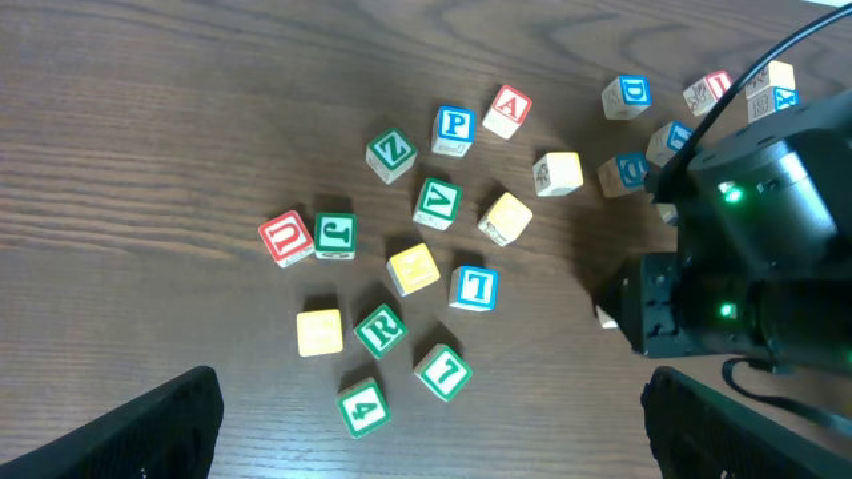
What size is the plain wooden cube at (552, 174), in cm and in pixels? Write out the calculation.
Actual size ≈ 4.0 cm
Endpoints: (534, 176), (581, 172)
Size in the image = √((581 - 534)² + (176 - 172)²) = 47 px
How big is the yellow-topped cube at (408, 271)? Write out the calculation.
Actual size ≈ 3.5 cm
Endpoints: (392, 280), (433, 259)
Size in the image = √((433 - 392)² + (280 - 259)²) = 46 px
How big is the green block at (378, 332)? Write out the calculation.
Actual size ≈ 3.0 cm
Endpoints: (364, 345), (397, 317)
Size in the image = √((397 - 364)² + (345 - 317)²) = 43 px
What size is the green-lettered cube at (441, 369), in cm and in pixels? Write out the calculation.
Actual size ≈ 3.4 cm
Endpoints: (427, 355), (460, 388)
Size in the image = √((460 - 427)² + (388 - 355)²) = 47 px
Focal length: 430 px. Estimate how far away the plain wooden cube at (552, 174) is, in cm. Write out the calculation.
Depth = focal length × actual size / size in the image = 430 × 4.0 / 47 = 36.6 cm
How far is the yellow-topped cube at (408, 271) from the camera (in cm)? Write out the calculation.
Depth = focal length × actual size / size in the image = 430 × 3.5 / 46 = 32.7 cm
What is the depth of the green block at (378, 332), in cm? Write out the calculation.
Depth = focal length × actual size / size in the image = 430 × 3.0 / 43 = 30.0 cm
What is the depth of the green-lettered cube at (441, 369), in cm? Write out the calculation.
Depth = focal length × actual size / size in the image = 430 × 3.4 / 47 = 31.1 cm
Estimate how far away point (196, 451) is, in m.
0.086
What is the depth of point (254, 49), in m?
0.376
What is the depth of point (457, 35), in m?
0.417
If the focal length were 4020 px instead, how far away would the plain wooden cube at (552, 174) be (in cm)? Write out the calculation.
Depth = focal length × actual size / size in the image = 4020 × 4.0 / 47 = 342.1 cm
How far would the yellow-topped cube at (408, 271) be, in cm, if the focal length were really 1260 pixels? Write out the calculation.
Depth = focal length × actual size / size in the image = 1260 × 3.5 / 46 = 95.9 cm
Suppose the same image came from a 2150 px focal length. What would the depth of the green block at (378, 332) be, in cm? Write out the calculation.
Depth = focal length × actual size / size in the image = 2150 × 3.0 / 43 = 150.0 cm
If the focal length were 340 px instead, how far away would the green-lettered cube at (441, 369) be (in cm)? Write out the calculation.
Depth = focal length × actual size / size in the image = 340 × 3.4 / 47 = 24.6 cm
